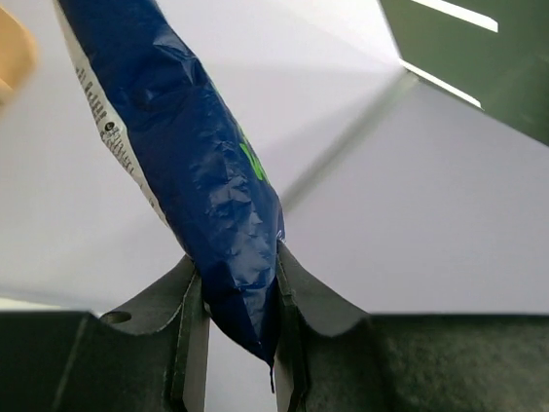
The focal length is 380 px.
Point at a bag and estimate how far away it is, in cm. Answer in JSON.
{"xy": [189, 148], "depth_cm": 10.5}
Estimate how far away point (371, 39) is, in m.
0.801
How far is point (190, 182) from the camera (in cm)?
10.4
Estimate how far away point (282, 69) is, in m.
0.734
